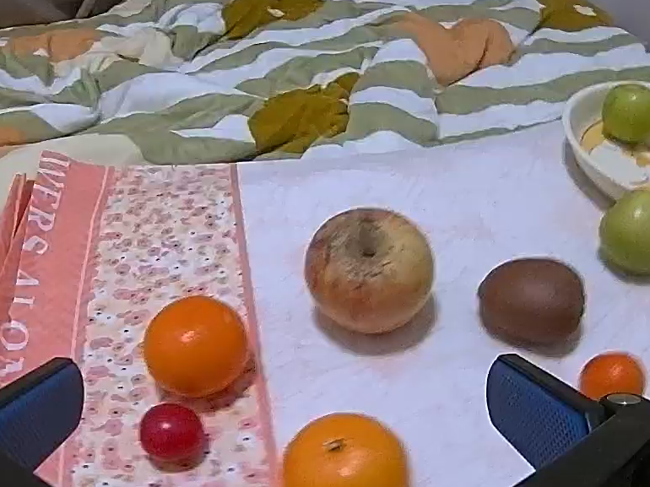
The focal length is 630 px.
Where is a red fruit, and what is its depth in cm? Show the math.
Position in the image: (172, 433)
Edge pixels: (139, 432), (205, 432)
Size in the image = 205 - 139 = 66 px
Real size ≈ 3.3 cm
Depth = focal length · real size / size in the image = 630 · 3.3 / 66 = 31.5 cm
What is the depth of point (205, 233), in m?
0.45
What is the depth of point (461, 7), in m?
1.24
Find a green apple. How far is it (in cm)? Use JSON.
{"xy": [636, 230], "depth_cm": 35.6}
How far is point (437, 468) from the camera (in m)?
0.29
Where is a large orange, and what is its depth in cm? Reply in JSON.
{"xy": [346, 471], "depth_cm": 24.9}
